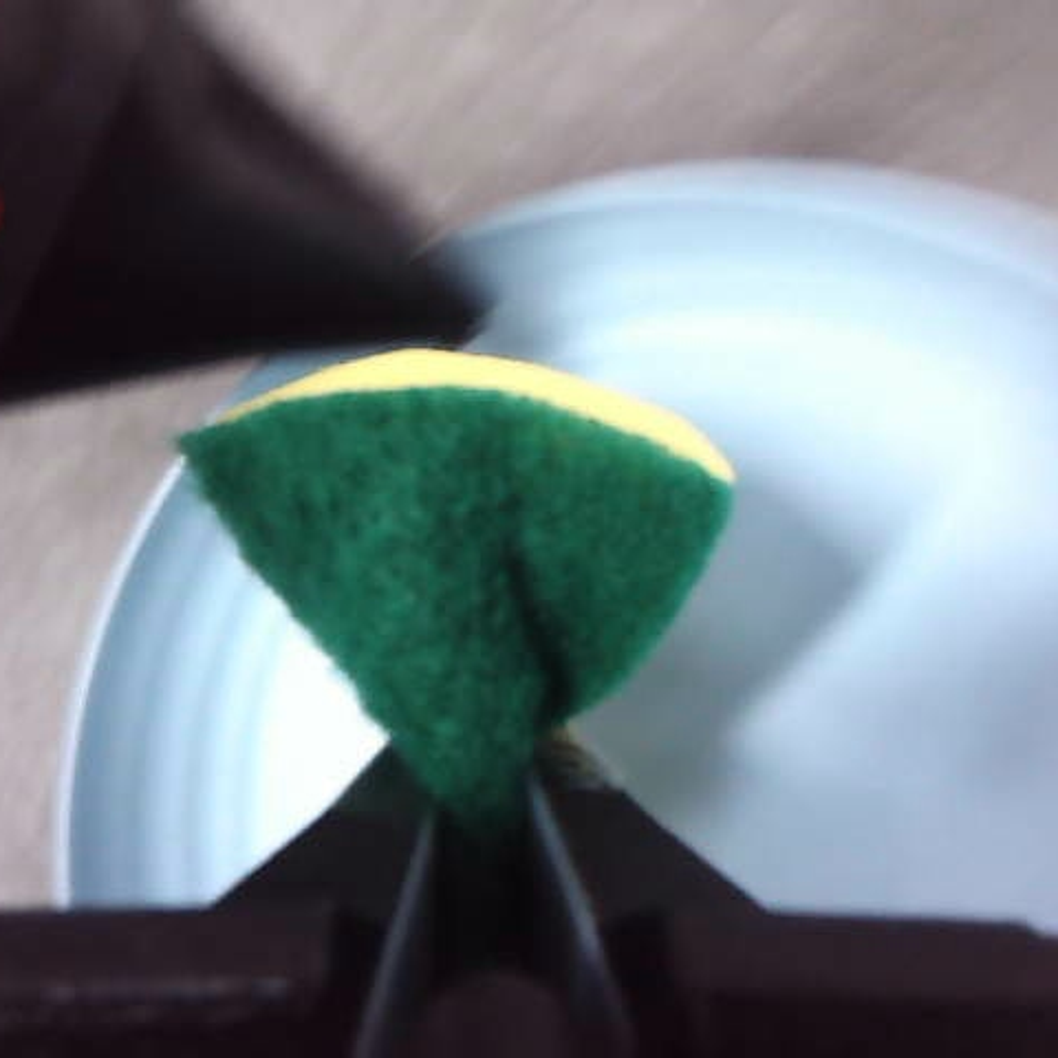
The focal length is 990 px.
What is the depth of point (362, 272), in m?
0.177
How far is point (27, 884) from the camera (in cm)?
29.1
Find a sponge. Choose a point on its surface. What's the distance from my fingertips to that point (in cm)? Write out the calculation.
Where the fingertips would meet: at (479, 717), depth ≈ 13.4 cm
Sponge: at (486, 530), depth ≈ 10.0 cm
Ahead = object depth - fingertip depth = 10.0 - 13.4 = -3.4 cm
Right of the fingertips ≈ 0.1 cm
Down from the fingertips ≈ -2.6 cm
Straight-line distance = sqrt(ahead^2 + right^2 + down^2) = sqrt((-3.4)^2 + 0.1^2 + (-2.6)^2) = 4.3 cm
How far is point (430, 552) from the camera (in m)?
0.099
